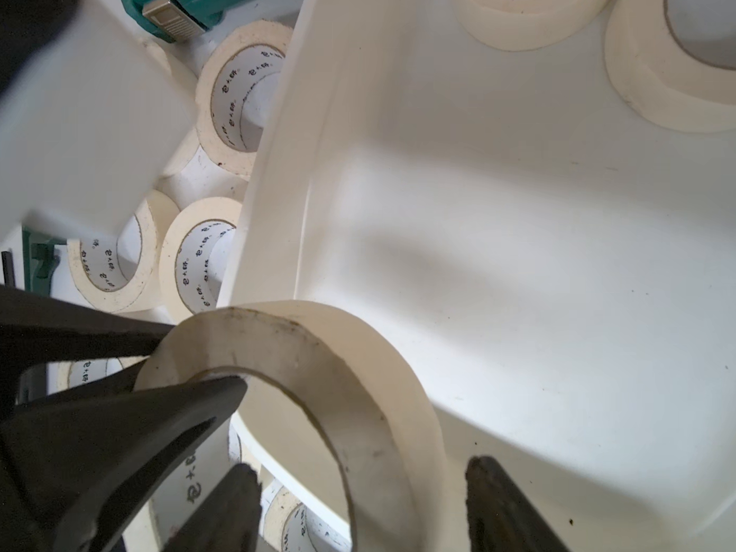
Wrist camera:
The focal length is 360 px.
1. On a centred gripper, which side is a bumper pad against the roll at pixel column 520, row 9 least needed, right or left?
left
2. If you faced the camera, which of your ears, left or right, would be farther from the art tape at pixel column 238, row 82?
left
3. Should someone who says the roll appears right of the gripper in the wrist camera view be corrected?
no
